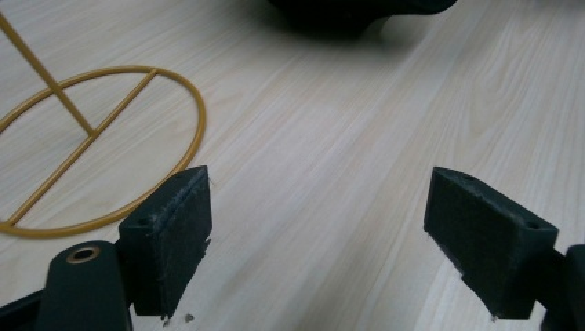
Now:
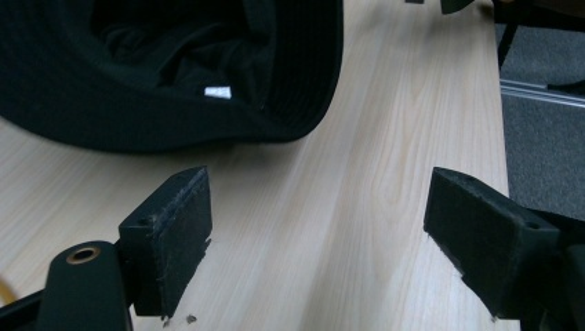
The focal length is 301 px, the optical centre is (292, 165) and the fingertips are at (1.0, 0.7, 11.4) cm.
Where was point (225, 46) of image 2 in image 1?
out of view
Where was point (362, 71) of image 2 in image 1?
[478, 3]
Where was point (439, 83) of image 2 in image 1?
[548, 25]
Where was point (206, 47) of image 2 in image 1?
out of view
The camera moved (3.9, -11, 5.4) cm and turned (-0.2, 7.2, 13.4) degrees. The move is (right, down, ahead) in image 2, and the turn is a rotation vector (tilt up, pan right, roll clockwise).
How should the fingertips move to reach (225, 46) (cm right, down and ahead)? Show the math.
In image 1: out of view, so can't triangulate
Depth by eye ≈ 28.7 cm
Right of the camera ≈ -6.4 cm
Down from the camera ≈ -11.5 cm
Offset = (right, down, depth) - fingertips = (-6.4, -11.5, 28.7) - (1.0, 0.7, 11.4) = (-7.4, -12.2, 17.3) cm
Between the fingers? no
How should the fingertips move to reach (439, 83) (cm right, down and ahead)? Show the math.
In image 1: (548, 25)
Lens distortion: small
Without the rotation = (548, 25) rotated by (0.2, -7.2, -13.4) degrees = (455, -11)
Shift in y = -11 - 83 = -94 px
Pixels from centre = -11 - 165 = -176 px
Depth = (focal length · move down - pixels from centre · move ahead) / shift = (301 · (-11) - (-176) · 5.4) / (-94) = (-3311 - (-950.4)) / (-94) = -2360.6 / (-94) = 25.1 cm
Right of the camera ≈ 12.4 cm
Down from the camera ≈ -6.9 cm
Offset = (right, down, depth) - fingertips = (12.4, -6.9, 25.1) - (1.0, 0.7, 11.4) = (11.4, -7.6, 13.7) cm
Between the fingers? no
